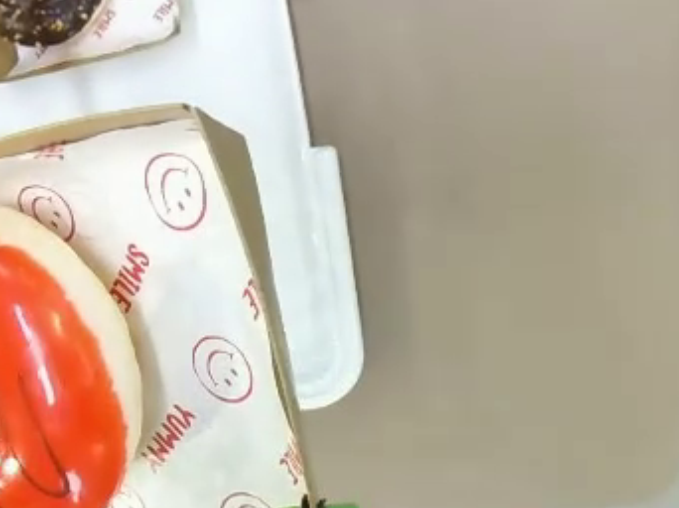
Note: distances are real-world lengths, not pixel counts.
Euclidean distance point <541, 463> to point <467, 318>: 13.7 cm
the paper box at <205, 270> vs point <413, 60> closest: the paper box at <205, 270>
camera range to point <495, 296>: 47.6 cm
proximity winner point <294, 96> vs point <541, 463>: point <294, 96>
